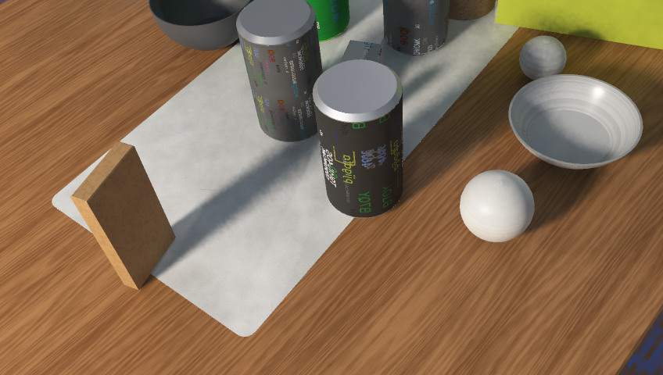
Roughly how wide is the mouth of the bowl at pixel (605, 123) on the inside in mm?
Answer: About 106 millimeters.
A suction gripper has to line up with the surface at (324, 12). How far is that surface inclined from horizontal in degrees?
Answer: About 90 degrees.
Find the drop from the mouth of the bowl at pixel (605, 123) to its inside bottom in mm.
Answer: About 25 millimeters.
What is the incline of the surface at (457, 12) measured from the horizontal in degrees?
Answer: About 84 degrees.
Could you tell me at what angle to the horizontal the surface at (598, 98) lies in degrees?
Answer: About 53 degrees.
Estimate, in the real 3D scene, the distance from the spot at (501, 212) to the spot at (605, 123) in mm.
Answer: About 170 millimeters.
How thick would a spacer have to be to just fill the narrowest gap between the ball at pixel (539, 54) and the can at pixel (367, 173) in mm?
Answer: About 164 millimeters.
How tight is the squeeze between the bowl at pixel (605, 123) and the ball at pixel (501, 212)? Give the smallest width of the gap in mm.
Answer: About 34 millimeters.
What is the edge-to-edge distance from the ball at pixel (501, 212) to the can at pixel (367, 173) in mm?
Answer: About 51 millimeters.
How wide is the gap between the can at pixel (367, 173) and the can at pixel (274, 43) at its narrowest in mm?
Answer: About 46 millimeters.
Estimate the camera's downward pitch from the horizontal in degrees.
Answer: About 51 degrees.
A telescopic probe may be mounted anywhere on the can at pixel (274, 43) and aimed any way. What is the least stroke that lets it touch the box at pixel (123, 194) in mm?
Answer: About 130 millimeters.
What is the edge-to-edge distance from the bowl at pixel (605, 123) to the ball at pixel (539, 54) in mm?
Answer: About 16 millimeters.
